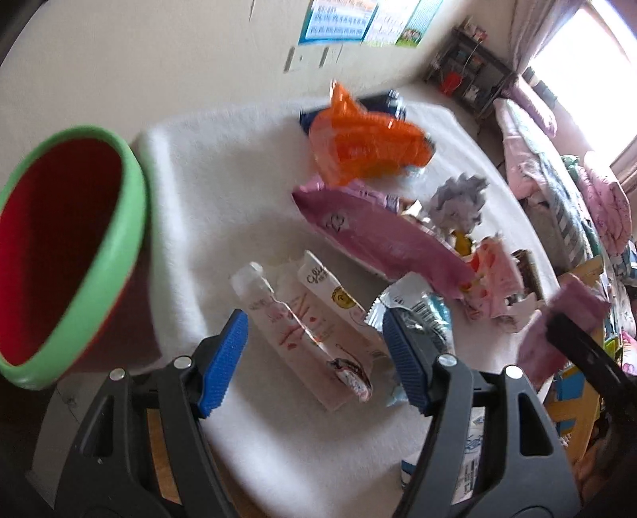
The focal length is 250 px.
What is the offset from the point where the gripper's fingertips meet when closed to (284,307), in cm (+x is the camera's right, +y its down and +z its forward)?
(-1.9, -0.1, 1.3)

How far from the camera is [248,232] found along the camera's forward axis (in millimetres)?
178

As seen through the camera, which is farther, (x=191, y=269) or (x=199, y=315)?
(x=191, y=269)

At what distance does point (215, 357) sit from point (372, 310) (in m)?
0.094

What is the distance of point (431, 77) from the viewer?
5.740 ft

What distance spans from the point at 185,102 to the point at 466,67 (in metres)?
2.550

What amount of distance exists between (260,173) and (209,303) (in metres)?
0.118

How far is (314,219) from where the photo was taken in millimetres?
166

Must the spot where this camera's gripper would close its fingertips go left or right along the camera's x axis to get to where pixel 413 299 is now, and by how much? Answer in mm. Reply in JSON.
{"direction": "right", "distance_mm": 63}

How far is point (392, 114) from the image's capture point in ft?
0.743

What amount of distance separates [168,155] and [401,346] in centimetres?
23.0

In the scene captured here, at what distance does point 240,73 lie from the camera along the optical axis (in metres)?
0.465

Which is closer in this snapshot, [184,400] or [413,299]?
[184,400]

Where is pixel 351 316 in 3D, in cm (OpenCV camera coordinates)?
(2.1, 3.9, 14.3)

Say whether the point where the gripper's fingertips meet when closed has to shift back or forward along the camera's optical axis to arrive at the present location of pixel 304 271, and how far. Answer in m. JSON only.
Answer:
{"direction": "forward", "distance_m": 0.029}

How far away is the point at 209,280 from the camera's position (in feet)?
0.506

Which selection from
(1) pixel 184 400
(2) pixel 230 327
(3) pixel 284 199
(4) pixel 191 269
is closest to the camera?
(1) pixel 184 400

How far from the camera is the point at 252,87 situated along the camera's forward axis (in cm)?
53.8

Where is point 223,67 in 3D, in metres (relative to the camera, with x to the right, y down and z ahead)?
(-0.211, -0.417, 0.410)

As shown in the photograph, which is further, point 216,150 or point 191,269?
point 216,150

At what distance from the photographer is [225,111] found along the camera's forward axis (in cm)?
22.9

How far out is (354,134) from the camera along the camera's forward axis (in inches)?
7.97

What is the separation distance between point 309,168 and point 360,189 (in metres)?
0.074

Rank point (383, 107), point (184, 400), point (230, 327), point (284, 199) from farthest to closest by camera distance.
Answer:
point (383, 107) > point (284, 199) > point (230, 327) > point (184, 400)

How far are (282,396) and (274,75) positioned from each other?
74.0 cm

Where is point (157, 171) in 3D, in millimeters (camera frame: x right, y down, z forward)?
(-130, -66, 162)

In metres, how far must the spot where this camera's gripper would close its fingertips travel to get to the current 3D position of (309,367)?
0.038
